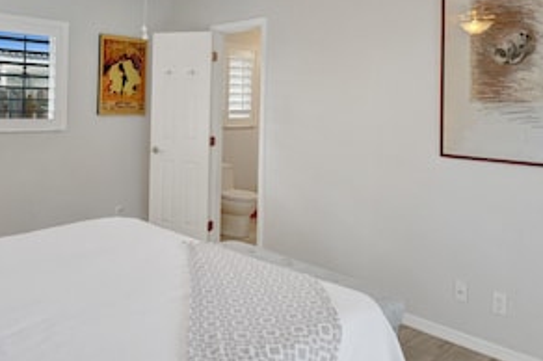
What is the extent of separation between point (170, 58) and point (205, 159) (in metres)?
0.99

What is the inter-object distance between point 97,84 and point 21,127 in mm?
755

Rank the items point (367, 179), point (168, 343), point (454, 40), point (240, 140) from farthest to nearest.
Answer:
point (240, 140) → point (367, 179) → point (454, 40) → point (168, 343)

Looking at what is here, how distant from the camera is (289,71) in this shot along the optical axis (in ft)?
13.4

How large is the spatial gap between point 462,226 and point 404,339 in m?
0.76

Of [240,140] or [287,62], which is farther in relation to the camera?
[240,140]

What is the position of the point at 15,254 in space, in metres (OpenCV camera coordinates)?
(-1.17, 0.32, 2.43)

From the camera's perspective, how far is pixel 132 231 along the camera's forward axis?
2844mm

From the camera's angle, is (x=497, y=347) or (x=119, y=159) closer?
(x=497, y=347)

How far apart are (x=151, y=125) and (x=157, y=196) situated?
65 cm

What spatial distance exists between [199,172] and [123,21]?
5.06ft

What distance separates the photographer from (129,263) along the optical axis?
2371mm

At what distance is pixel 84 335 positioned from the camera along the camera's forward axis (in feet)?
5.49

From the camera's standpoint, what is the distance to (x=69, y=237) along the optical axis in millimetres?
2701

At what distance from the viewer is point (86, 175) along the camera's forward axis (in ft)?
15.0

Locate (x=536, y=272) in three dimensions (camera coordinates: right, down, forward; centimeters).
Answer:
(140, 47, 297)

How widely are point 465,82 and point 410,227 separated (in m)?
0.99

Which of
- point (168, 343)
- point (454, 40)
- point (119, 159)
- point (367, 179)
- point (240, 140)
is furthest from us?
point (240, 140)

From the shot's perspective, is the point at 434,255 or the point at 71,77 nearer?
the point at 434,255

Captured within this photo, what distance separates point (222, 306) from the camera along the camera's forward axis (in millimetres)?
1883

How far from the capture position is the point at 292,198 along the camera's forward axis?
420cm

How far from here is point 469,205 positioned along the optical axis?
318cm

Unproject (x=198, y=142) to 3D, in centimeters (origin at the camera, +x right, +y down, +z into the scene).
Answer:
(-65, -35, 456)
